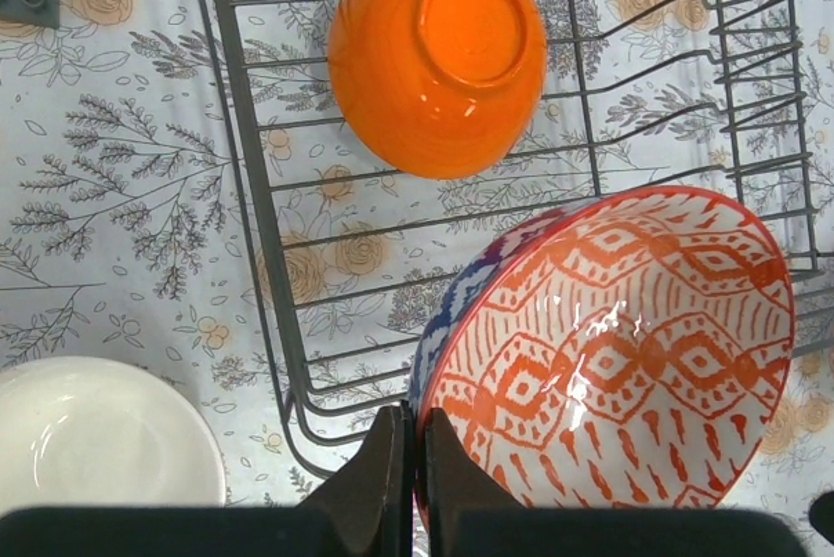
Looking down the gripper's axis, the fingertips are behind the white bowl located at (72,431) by 7.0 centimeters.
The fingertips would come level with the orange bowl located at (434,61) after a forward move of 18.1 centimeters.
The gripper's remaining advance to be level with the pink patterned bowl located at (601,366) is 3.9 centimeters.
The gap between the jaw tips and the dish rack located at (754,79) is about 37.6 centimeters.
